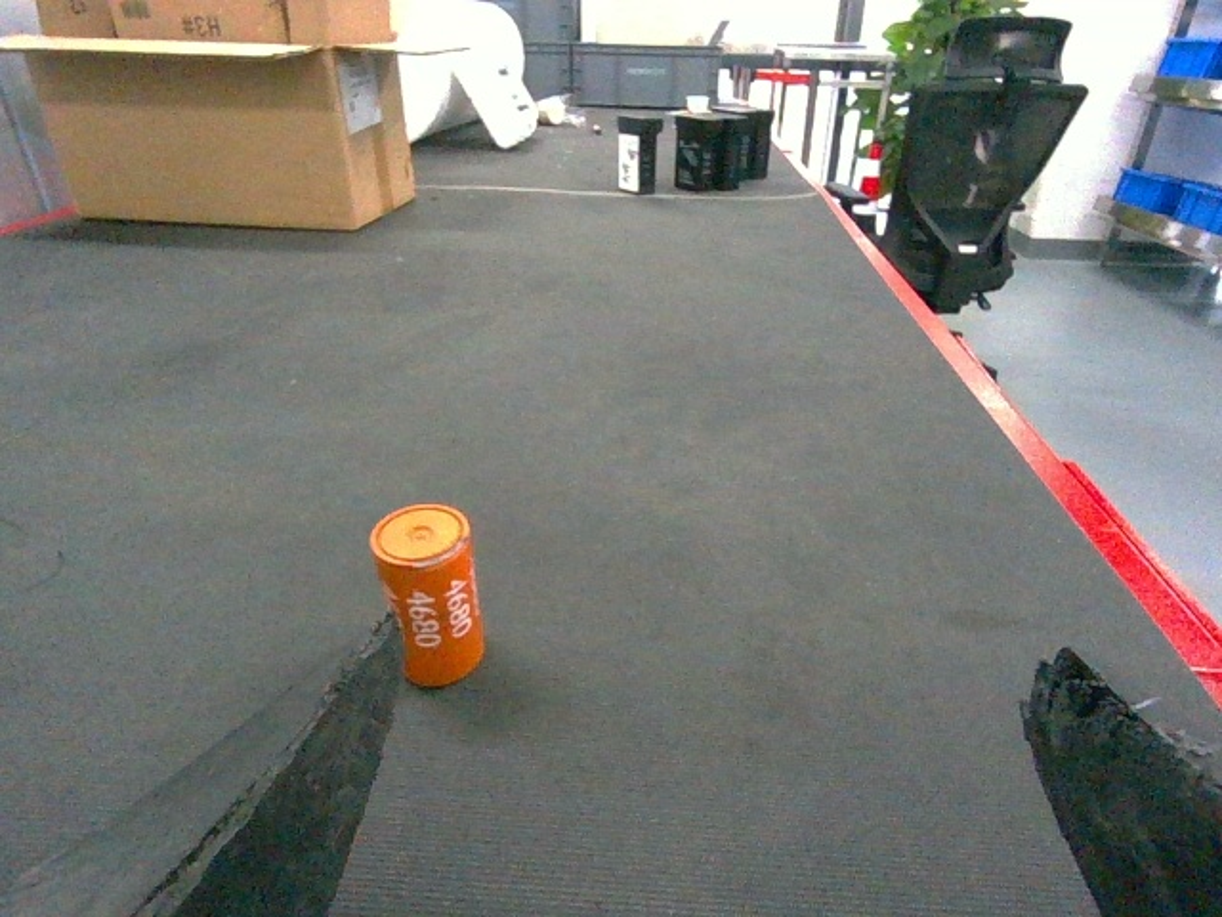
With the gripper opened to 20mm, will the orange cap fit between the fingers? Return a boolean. False
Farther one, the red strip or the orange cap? The red strip
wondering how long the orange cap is 90mm
